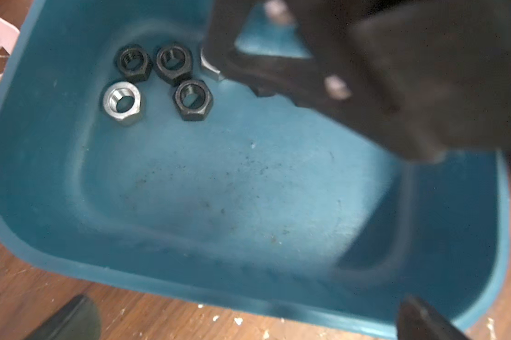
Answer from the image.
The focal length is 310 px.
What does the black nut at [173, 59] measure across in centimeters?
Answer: 2.6
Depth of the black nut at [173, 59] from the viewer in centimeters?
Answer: 21.8
